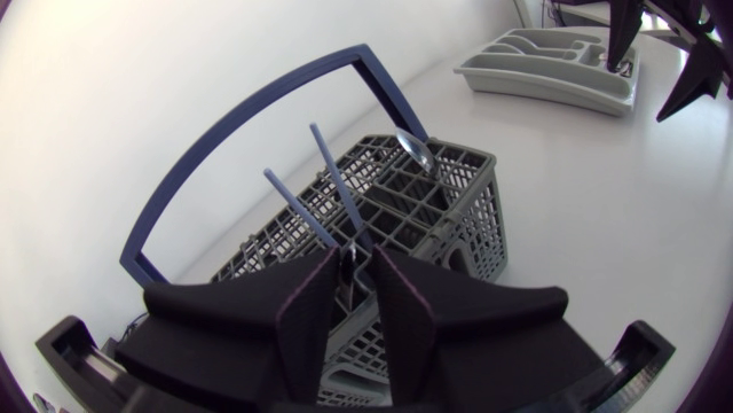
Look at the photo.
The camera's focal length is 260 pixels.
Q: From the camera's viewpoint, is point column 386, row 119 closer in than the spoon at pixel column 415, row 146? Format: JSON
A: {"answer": false}
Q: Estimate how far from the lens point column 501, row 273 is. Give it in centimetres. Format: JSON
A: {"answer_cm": 19.7}
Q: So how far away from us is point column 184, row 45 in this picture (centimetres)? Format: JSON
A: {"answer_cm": 43.5}
